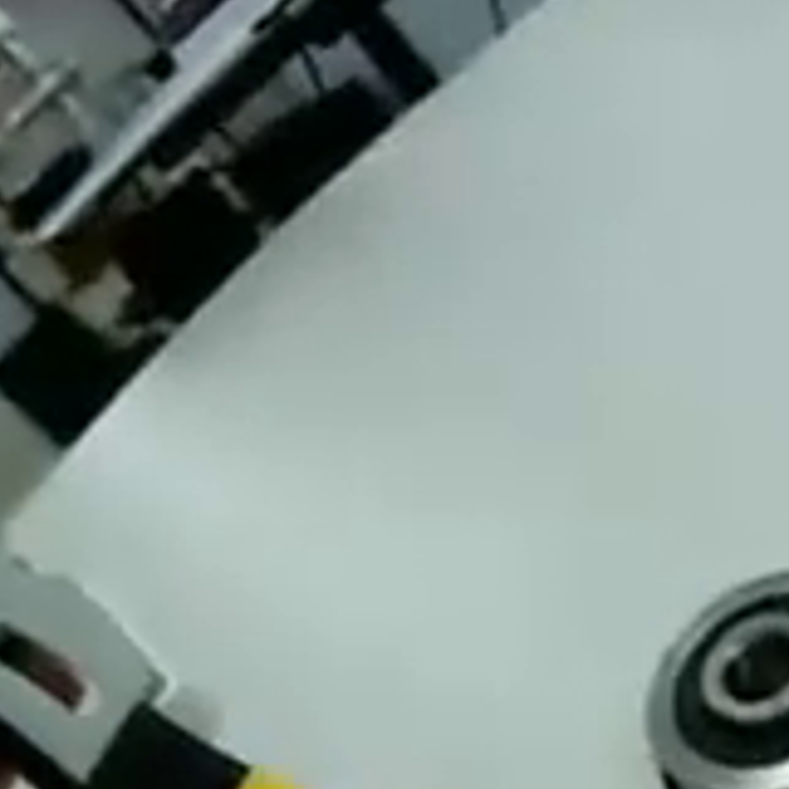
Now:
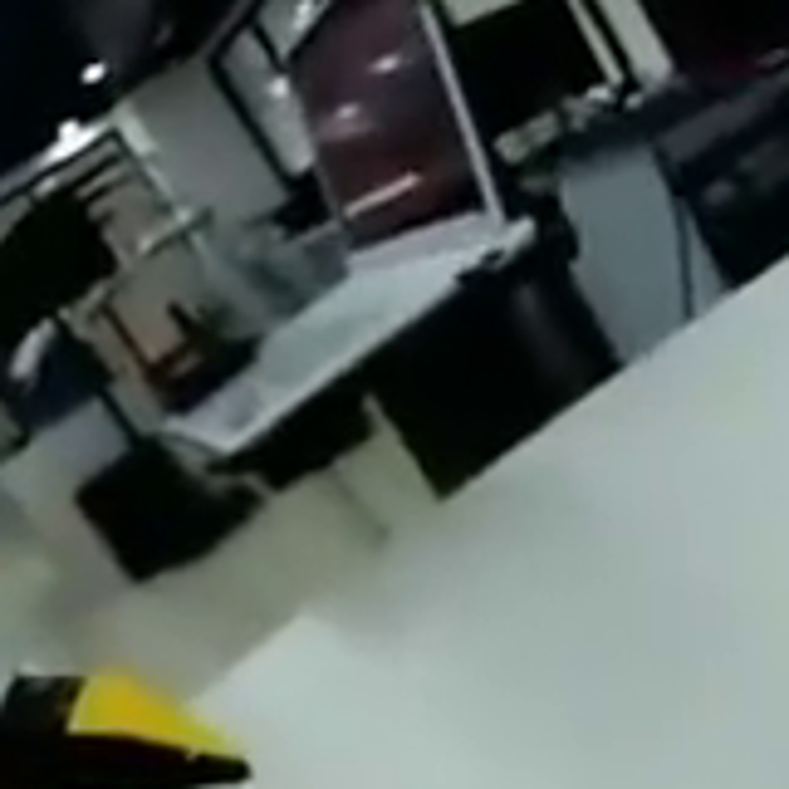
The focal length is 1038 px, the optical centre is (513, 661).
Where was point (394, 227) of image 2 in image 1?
[204, 9]
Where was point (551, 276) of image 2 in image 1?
[367, 20]
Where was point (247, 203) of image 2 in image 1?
[114, 56]
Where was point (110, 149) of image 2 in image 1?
out of view
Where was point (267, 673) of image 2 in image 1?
[111, 428]
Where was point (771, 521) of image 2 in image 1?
[561, 157]
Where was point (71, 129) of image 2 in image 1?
out of view
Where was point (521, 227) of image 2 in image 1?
out of view
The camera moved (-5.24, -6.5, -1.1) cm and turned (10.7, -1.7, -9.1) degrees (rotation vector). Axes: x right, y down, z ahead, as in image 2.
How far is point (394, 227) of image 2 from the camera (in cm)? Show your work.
In image 1: (204, 9)
Lens distortion: too large to triangulate
Depth ≈ 78.7 cm
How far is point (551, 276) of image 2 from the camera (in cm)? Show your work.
In image 1: (367, 20)
Lens distortion: too large to triangulate
Depth ≈ 79.5 cm
